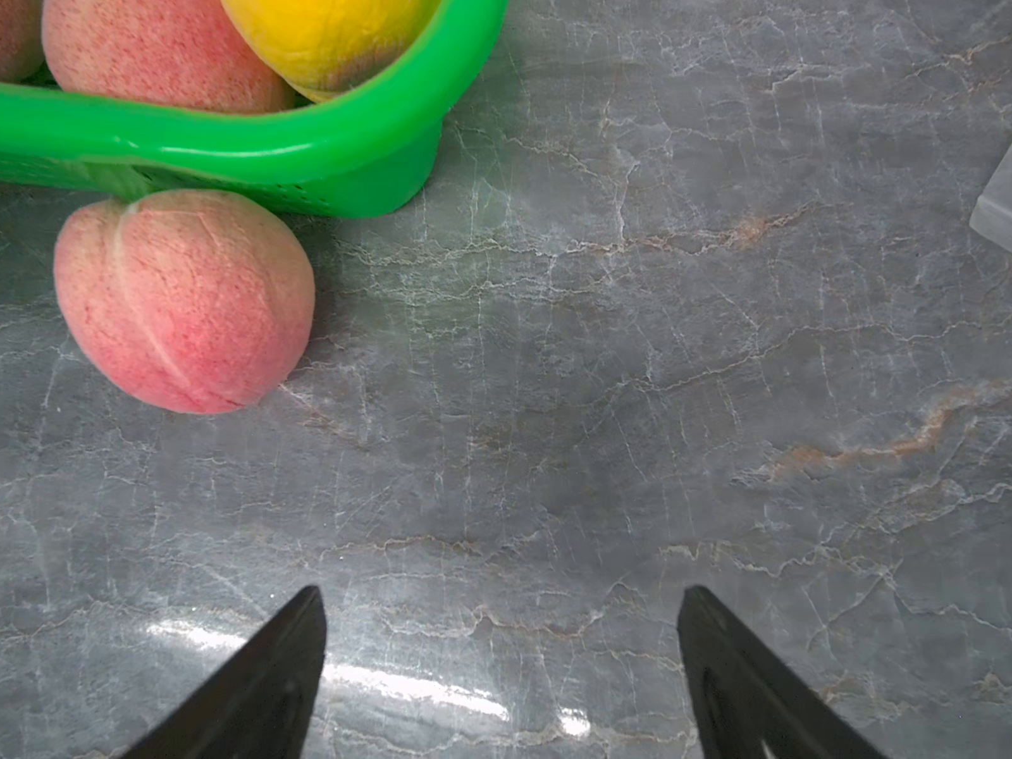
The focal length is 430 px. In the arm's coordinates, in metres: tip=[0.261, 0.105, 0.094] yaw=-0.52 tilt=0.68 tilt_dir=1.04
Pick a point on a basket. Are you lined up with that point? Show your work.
Basket: pixel (344, 156)
Where the gripper would land if it went straight down: (497, 548)
Error right in the image: about -0.038 m
Error up in the image: about 0.098 m
Image right, in the arm's axes = (cos(yaw), sin(yaw)) = (cos(-0.52), sin(-0.52)) = (0.868, -0.497)
Image up, in the arm's axes = (-sin(yaw), cos(yaw)) = (0.497, 0.868)
Move = error right * image right + error up * image up = -0.038 * (0.868, -0.497) + 0.098 * (0.497, 0.868) = (0.016, 0.104) m
Target = tip + move = (0.261, 0.105) + (0.016, 0.104) = (0.277, 0.209) m
Length of the move = sqrt(0.016^2 + 0.104^2) = 0.105 m
Lined up (within 0.02 m)? 0.105 >= 0.02, so no
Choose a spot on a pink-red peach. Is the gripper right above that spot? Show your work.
Pink-red peach: pixel (183, 272)
Where the gripper would land if it went straight down: (497, 548)
Error right in the image: about -0.094 m
Error up in the image: about 0.081 m
Image right, in the arm's axes = (cos(yaw), sin(yaw)) = (cos(-0.52), sin(-0.52)) = (0.868, -0.497)
Image up, in the arm's axes = (-sin(yaw), cos(yaw)) = (0.497, 0.868)
Move = error right * image right + error up * image up = -0.094 * (0.868, -0.497) + 0.081 * (0.497, 0.868) = (-0.041, 0.117) m
Target = tip + move = (0.261, 0.105) + (-0.041, 0.117) = (0.220, 0.222) m
Length of the move = sqrt((-0.041)^2 + 0.117^2) = 0.124 m
Lined up (within 0.02 m)? 0.124 >= 0.02, so no
